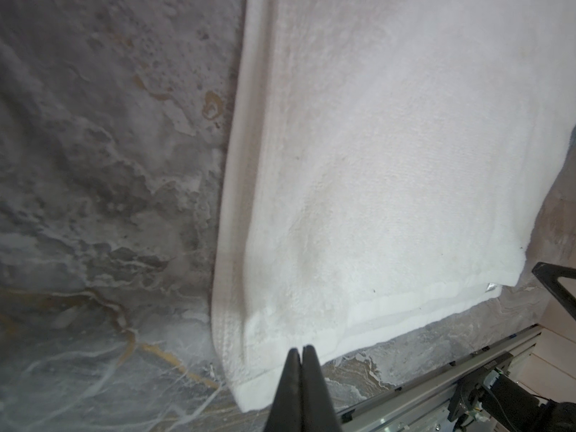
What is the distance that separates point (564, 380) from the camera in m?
0.501

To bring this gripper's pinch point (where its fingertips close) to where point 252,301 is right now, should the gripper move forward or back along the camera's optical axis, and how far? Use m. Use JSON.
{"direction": "forward", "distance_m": 0.022}

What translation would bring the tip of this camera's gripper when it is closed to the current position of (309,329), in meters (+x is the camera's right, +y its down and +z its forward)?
(0.007, 0.005, 0.038)

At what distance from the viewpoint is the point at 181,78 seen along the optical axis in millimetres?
83

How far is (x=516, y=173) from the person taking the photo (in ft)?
0.634

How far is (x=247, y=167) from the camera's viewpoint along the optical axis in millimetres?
100

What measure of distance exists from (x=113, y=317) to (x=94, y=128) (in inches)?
2.49

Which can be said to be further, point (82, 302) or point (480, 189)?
point (480, 189)

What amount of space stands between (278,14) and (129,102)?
0.059 m

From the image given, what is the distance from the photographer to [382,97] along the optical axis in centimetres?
10.6

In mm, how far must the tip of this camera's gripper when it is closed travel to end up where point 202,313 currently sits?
48

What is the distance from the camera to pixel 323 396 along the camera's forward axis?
0.067 meters

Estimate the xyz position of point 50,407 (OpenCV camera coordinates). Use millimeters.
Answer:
(-88, 67, 94)

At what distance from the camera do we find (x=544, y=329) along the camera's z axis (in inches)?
21.15

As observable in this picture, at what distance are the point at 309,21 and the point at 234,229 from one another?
8.1 centimetres

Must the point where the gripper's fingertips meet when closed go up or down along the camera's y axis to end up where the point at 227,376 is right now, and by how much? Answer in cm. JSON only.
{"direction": "down", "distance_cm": 2.3}

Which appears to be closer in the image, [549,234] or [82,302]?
[82,302]

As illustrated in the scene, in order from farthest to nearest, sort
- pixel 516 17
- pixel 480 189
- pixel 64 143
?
pixel 480 189, pixel 516 17, pixel 64 143

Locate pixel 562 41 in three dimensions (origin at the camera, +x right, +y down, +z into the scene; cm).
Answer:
(20.5, -12.2, 17.1)

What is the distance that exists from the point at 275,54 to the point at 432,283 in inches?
7.07

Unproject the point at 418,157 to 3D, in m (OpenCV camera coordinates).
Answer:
(0.069, -0.029, 0.125)

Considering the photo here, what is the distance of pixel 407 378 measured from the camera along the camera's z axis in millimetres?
238

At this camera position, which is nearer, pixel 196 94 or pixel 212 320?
pixel 196 94

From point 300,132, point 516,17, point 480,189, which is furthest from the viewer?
point 480,189

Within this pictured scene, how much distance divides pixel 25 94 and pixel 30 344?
74mm

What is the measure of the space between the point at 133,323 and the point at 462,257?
0.730 ft

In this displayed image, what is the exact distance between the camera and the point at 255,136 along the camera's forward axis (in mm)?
98
